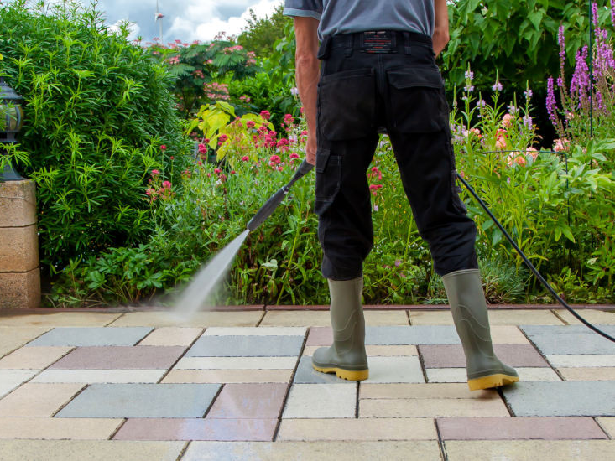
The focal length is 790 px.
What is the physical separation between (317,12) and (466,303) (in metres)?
1.00

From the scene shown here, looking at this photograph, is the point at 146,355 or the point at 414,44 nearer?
the point at 414,44

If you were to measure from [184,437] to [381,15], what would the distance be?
4.28 feet

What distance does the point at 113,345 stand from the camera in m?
3.20

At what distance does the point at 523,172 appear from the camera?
158 inches

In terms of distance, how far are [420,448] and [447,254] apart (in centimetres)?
64

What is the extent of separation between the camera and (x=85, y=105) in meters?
4.00

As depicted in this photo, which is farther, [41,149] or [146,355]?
[41,149]

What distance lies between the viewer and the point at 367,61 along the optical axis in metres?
2.29

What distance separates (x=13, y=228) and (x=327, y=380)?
2019 mm

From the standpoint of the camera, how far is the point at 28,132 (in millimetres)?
3976

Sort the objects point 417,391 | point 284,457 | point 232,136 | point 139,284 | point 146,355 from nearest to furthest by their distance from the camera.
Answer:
point 284,457, point 417,391, point 146,355, point 139,284, point 232,136

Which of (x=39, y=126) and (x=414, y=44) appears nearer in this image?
(x=414, y=44)

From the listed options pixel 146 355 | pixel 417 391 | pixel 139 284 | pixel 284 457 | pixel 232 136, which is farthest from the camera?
pixel 232 136

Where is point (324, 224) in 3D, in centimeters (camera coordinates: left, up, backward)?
(-5, 2, -252)

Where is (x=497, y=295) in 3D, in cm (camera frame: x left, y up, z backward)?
(-95, -32, -392)

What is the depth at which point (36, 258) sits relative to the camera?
408 centimetres

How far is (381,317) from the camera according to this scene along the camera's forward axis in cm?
365

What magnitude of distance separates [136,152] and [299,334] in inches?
56.0

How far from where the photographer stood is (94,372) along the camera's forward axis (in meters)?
2.80

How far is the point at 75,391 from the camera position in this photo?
2570 millimetres

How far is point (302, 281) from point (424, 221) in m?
1.71

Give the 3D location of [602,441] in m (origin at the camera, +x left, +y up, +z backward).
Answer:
(-0.76, -0.54, -2.02)
